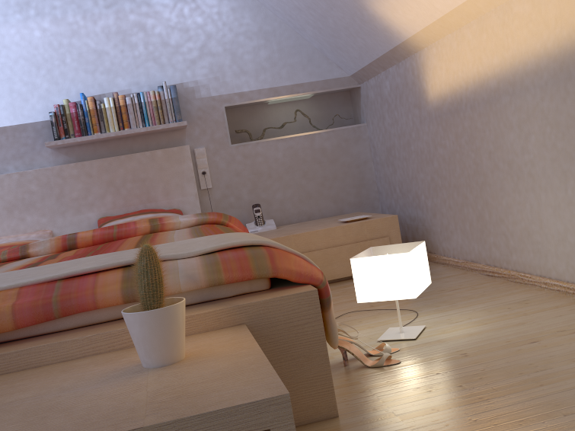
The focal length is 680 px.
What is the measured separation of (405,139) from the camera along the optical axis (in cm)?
426

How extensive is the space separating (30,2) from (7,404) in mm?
3790

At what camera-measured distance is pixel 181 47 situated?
4.72 m

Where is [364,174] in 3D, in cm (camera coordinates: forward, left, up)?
(498, -57, 30)

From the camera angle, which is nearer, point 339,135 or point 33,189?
point 33,189

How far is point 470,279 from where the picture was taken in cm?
339

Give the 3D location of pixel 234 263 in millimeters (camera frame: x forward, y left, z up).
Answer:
(1889, 149, -133)

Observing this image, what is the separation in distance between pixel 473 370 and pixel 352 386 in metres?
0.37

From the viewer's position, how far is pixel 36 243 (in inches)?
139

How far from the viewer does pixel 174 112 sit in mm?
4519

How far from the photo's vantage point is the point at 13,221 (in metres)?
4.45

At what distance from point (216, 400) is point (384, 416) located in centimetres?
74

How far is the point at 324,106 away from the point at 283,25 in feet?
2.35

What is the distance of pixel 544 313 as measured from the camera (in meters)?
2.53

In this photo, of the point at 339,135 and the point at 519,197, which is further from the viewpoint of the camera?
the point at 339,135

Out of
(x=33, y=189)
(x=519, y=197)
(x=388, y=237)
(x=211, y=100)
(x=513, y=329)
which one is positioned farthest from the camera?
(x=211, y=100)

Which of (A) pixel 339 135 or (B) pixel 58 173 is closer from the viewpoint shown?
(B) pixel 58 173

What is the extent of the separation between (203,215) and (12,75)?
184cm

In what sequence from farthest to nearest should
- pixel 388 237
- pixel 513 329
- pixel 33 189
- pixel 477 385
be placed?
1. pixel 33 189
2. pixel 388 237
3. pixel 513 329
4. pixel 477 385

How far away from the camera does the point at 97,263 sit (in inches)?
79.8

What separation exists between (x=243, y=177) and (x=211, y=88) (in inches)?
26.1

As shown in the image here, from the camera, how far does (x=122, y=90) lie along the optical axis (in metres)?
4.65

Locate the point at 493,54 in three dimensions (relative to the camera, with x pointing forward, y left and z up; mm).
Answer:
(3025, -922, 722)
